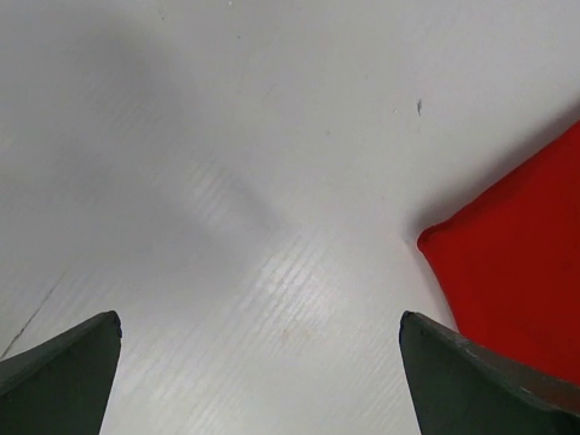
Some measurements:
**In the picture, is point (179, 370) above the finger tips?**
no

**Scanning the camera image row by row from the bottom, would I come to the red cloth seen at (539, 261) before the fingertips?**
no

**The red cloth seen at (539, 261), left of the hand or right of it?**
right

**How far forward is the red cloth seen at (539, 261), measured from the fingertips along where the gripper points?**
about 90mm

